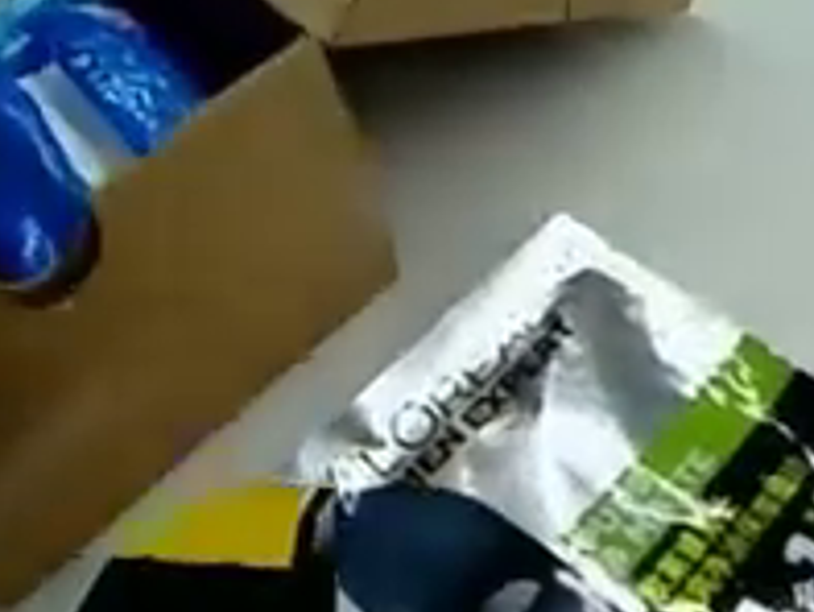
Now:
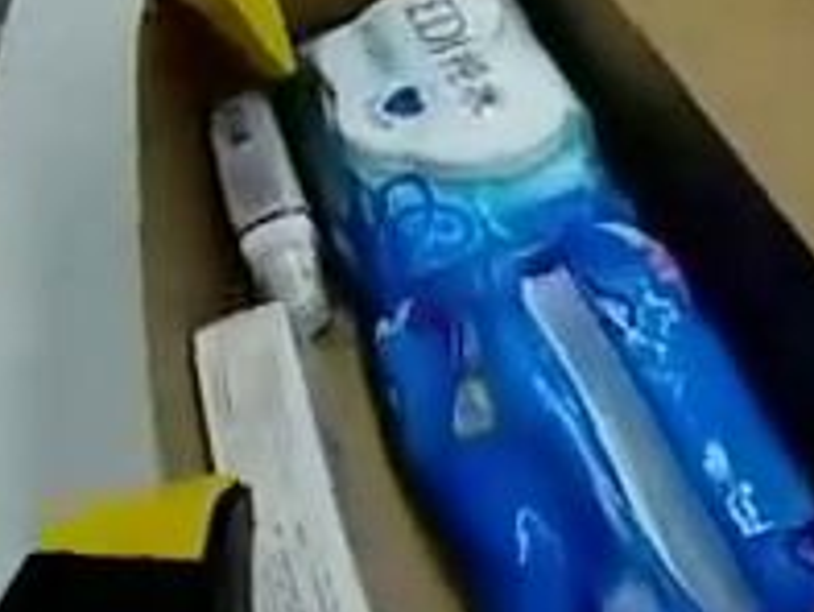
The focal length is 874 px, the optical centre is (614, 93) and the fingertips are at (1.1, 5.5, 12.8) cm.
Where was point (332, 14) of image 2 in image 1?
out of view
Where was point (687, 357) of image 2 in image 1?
[136, 71]
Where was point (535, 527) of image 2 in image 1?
[27, 225]
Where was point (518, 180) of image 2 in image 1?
out of view
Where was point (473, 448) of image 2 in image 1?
out of view
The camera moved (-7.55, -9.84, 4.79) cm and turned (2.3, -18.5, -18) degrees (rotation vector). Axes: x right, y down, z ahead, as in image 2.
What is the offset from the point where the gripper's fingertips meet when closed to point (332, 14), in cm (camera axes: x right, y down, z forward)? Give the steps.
In image 1: out of view, so can't triangulate
Depth ≈ 34.0 cm
Right of the camera ≈ -11.4 cm
Down from the camera ≈ -3.2 cm
Offset = (right, down, depth) − fingertips = (-11.4, -3.2, 34.0) − (1.1, 5.5, 12.8) = (-12.5, -8.7, 21.2) cm
Between the fingers? no
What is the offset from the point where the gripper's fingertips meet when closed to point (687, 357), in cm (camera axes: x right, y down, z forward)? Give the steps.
In image 1: (136, 71)
Lens distortion: too large to triangulate
Depth ≈ 22.3 cm
Right of the camera ≈ 1.9 cm
Down from the camera ≈ 7.0 cm
Offset = (right, down, depth) − fingertips = (1.9, 7.0, 22.3) − (1.1, 5.5, 12.8) = (0.8, 1.5, 9.5) cm
Between the fingers? no
